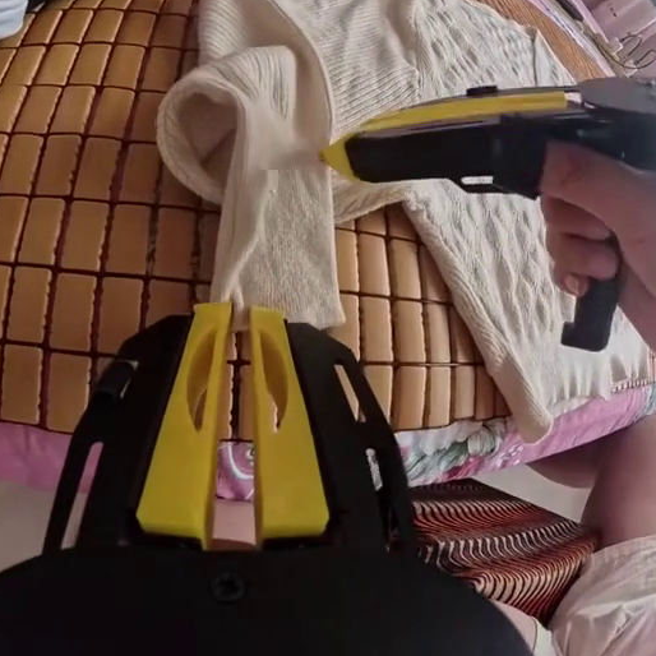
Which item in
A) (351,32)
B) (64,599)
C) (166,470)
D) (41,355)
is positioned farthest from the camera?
(351,32)

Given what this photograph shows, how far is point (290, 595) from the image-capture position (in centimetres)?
4.8

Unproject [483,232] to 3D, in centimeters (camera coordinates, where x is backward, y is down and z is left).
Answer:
(-28.9, -7.7, -13.4)

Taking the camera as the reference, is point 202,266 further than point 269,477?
Yes

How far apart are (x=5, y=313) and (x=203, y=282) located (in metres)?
0.11

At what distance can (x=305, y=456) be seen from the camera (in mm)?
76

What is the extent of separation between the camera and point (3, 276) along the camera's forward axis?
0.14m

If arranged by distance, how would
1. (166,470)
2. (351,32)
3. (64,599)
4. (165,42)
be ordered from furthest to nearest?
(351,32) → (165,42) → (166,470) → (64,599)

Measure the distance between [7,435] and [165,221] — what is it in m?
0.15

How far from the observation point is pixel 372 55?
0.875ft

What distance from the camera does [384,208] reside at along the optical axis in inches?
9.88

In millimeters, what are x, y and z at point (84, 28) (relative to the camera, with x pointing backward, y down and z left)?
(-166, -228, 169)

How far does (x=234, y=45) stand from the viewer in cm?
18.3

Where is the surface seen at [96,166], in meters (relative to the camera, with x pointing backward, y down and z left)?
(-0.167, -0.096, 0.133)

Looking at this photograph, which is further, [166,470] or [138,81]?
[138,81]

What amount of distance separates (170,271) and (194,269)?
14mm

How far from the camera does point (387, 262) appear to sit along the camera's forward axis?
248 millimetres

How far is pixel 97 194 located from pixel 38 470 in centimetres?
16.9

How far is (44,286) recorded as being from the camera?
15.0cm

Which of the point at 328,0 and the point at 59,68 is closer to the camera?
the point at 59,68

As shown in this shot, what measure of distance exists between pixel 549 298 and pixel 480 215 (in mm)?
114

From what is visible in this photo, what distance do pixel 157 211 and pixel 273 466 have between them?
0.17 metres

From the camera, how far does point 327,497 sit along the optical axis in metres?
0.07
